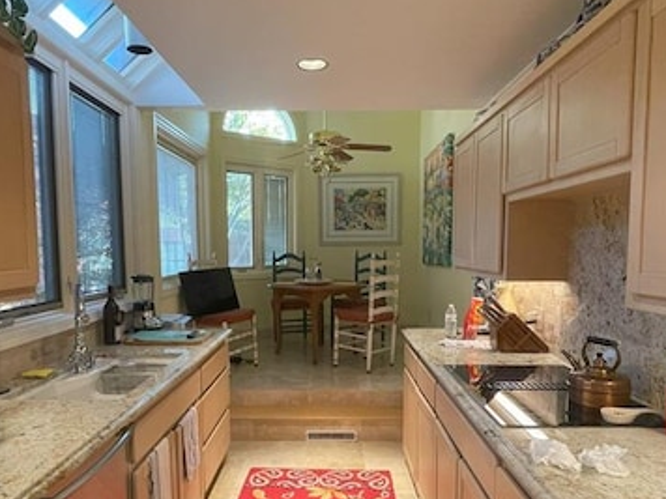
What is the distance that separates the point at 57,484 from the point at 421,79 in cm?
257

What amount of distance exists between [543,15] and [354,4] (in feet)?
2.55

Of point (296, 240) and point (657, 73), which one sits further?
point (296, 240)

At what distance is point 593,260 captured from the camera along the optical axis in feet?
7.01

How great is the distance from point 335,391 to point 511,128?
2.46 metres

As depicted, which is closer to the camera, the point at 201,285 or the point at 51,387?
the point at 51,387

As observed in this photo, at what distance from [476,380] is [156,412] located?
4.19 feet

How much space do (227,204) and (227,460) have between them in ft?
10.2

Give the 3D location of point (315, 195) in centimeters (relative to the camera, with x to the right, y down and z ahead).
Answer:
(-24, -67, 649)

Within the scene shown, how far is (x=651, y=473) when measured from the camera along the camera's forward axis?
3.70 feet

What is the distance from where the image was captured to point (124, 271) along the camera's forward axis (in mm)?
3350

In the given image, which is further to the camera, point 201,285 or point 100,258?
point 201,285

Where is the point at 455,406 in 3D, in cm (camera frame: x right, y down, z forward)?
(46, 60, 183)

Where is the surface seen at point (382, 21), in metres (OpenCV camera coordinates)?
(0.20, -0.93, 2.13)

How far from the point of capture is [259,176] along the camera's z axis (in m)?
5.95

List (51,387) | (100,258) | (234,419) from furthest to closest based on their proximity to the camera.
(234,419) > (100,258) > (51,387)

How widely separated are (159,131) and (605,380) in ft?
11.6

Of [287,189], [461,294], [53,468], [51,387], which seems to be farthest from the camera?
[287,189]

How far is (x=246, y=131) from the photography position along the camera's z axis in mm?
5821

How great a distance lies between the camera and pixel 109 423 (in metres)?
1.44

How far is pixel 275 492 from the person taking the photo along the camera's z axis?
2788mm

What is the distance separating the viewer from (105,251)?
3164mm

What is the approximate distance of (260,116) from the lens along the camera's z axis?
5.97 meters
